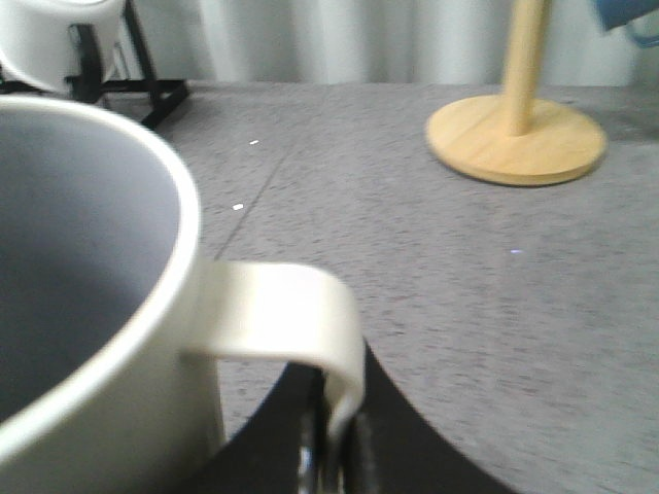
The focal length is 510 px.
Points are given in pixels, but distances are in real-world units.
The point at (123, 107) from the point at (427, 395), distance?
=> 411 mm.
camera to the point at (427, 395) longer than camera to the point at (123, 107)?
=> Nope.
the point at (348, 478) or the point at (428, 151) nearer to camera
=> The point at (348, 478).
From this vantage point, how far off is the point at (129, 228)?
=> 101 mm.
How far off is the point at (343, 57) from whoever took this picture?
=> 518 mm.
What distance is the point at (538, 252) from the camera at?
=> 293 mm.
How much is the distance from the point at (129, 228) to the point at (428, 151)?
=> 326 mm.
